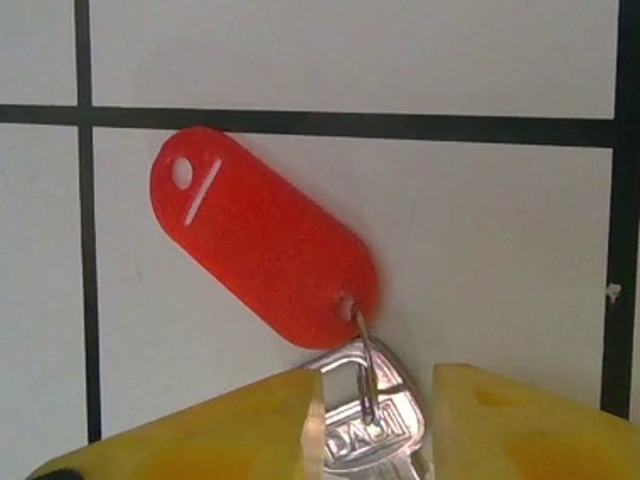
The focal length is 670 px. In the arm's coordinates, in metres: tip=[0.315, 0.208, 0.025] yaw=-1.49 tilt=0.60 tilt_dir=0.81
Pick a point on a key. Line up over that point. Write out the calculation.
Key: at (373, 432)
Where the gripper would land: (414, 368)
Gap right in the image ≈ -0.008 m
Gap up in the image ≈ -0.012 m
Image right, in the arm's axes = (cos(yaw), sin(yaw)) = (cos(-1.49), sin(-1.49)) = (0.081, -0.997)
Image up, in the arm's axes = (-sin(yaw), cos(yaw)) = (0.997, 0.081)
Move = gap right × image right + gap up × image up = -0.008 × (0.081, -0.997) + (-0.012) × (0.997, 0.081) = (-0.013, 0.007) m
Target = tip + move = (0.315, 0.208) + (-0.013, 0.007) = (0.302, 0.215) m
Length of the move = √((-0.013)² + 0.007²) = 0.015 m
Already lined up (within 0.02 m)? 0.015 < 0.02, so yes
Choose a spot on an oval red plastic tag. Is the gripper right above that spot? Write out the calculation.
Oval red plastic tag: at (260, 233)
Where the gripper would land: (414, 368)
Gap right in the image ≈ -0.026 m
Gap up in the image ≈ 0.020 m
Image right, in the arm's axes = (cos(yaw), sin(yaw)) = (cos(-1.49), sin(-1.49)) = (0.081, -0.997)
Image up, in the arm's axes = (-sin(yaw), cos(yaw)) = (0.997, 0.081)
Move = gap right × image right + gap up × image up = -0.026 × (0.081, -0.997) + 0.020 × (0.997, 0.081) = (0.018, 0.028) m
Target = tip + move = (0.315, 0.208) + (0.018, 0.028) = (0.333, 0.236) m
Length of the move = √(0.018² + 0.028²) = 0.033 m
Lined up (within 0.02 m)? 0.033 ≥ 0.02, so no
